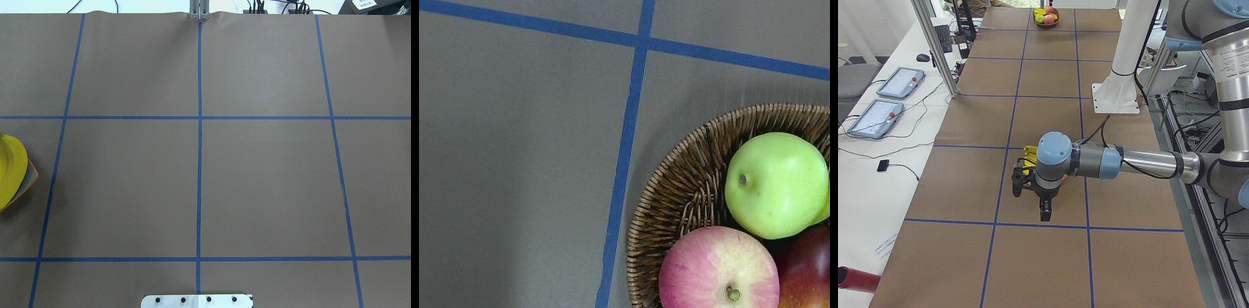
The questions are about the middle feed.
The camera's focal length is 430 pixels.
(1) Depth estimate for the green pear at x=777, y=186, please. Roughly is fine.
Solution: About 29 cm.
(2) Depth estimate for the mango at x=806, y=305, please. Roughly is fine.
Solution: About 30 cm.
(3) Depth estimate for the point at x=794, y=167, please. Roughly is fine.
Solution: About 29 cm.
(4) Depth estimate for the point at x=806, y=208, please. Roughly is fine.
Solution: About 29 cm.
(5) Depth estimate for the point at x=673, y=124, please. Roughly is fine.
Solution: About 35 cm.
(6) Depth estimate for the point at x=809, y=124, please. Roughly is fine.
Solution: About 33 cm.
